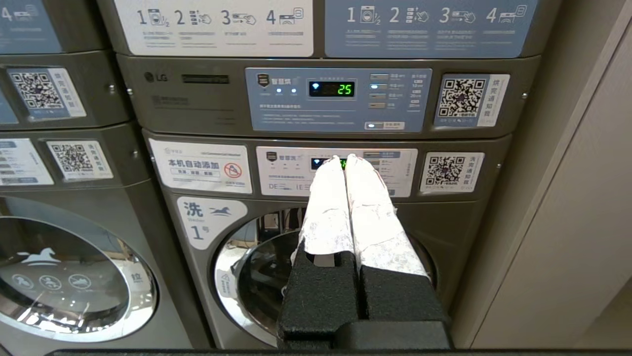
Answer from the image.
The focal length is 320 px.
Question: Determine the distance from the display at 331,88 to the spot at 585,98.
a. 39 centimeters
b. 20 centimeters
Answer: a.

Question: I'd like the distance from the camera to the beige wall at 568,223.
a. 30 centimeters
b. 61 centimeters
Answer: b.

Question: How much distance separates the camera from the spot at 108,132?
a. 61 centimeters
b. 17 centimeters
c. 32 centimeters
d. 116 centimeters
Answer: a.

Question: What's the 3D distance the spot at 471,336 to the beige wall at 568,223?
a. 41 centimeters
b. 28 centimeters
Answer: a.

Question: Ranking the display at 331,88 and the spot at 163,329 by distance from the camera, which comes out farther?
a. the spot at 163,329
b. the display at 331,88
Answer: a.

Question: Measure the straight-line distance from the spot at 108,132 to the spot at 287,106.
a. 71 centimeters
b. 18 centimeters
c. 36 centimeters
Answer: c.

